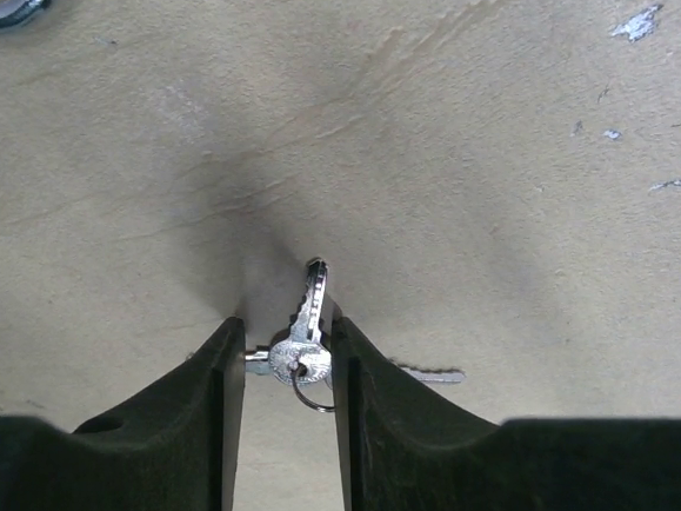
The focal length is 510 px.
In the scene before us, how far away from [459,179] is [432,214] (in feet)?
0.036

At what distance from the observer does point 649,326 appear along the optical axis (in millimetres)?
155

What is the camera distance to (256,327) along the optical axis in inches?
5.92

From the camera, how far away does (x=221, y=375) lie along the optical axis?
3.86 inches

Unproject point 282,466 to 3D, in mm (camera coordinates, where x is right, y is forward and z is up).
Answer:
(-22, 191, -80)

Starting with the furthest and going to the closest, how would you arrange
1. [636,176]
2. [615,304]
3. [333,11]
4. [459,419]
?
[615,304] > [636,176] > [333,11] > [459,419]

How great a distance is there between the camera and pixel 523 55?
11.1 centimetres

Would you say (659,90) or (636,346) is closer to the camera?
(659,90)

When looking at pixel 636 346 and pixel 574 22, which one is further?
pixel 636 346

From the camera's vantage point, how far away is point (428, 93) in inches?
4.48

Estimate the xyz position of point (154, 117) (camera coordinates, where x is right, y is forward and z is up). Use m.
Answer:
(-0.042, 0.114, 0.031)

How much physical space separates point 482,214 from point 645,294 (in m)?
0.055

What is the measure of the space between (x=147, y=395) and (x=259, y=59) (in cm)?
7.1

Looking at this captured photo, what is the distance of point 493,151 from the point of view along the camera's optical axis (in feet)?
0.401

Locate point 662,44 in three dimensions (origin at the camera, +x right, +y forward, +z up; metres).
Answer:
(0.065, 0.111, 0.043)

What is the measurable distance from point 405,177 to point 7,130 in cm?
9.4

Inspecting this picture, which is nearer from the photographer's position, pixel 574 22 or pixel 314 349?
pixel 574 22

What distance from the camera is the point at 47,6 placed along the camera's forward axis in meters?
0.094

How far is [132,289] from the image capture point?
5.54 inches

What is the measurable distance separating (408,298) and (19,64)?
111mm

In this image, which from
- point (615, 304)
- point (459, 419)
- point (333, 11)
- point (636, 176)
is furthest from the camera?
point (615, 304)

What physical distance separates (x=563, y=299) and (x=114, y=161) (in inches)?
4.92

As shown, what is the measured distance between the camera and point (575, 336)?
0.513 feet
